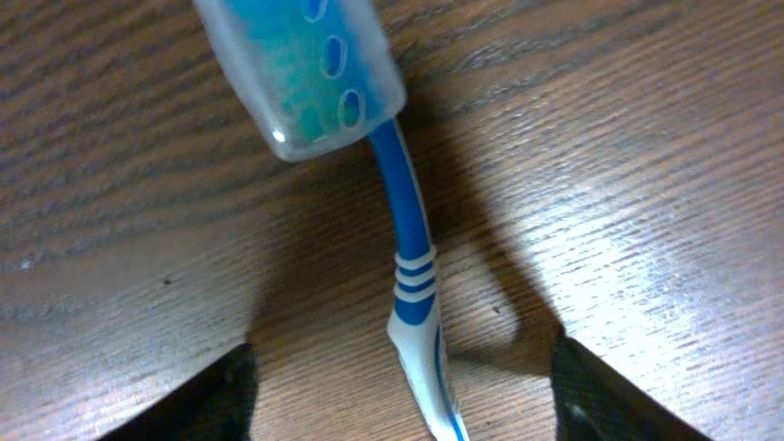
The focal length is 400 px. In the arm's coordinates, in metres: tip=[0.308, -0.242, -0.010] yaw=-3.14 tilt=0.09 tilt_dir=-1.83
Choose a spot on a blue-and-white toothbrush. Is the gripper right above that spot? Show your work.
Blue-and-white toothbrush: pixel (300, 48)
Where the gripper would land: (387, 362)
Offset right in the picture ≈ -0.013 m
Offset up in the picture ≈ 0.069 m
Picture right, in the arm's axes = (cos(yaw), sin(yaw)) = (cos(-3.14), sin(-3.14)) = (-1.000, -0.002)
Picture up, in the arm's axes = (-sin(yaw), cos(yaw)) = (0.002, -1.000)
Move = offset right · picture right + offset up · picture up = -0.013 · (-1.000, -0.002) + 0.069 · (0.002, -1.000) = (0.013, -0.069) m
New position = tip + move = (0.308, -0.242) + (0.013, -0.069) = (0.321, -0.311) m
Distance to move = √(0.013² + (-0.069)²) = 0.070 m
Lined up (within 0.02 m)? 0.070 ≥ 0.02, so no
